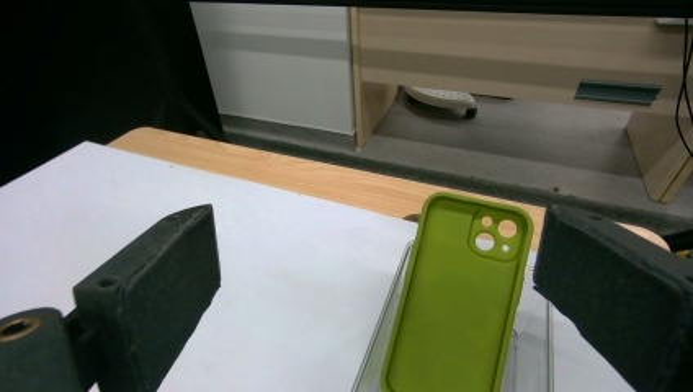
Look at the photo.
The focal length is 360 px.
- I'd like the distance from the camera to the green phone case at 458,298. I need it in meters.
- About 0.249 m.
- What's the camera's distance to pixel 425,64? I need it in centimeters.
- About 132.7 cm.
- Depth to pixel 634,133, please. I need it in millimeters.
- About 1567 mm.
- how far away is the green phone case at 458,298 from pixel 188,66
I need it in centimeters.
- About 151.3 cm.
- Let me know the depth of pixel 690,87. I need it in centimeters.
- About 104.5 cm.
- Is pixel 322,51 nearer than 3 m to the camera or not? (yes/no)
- Yes.
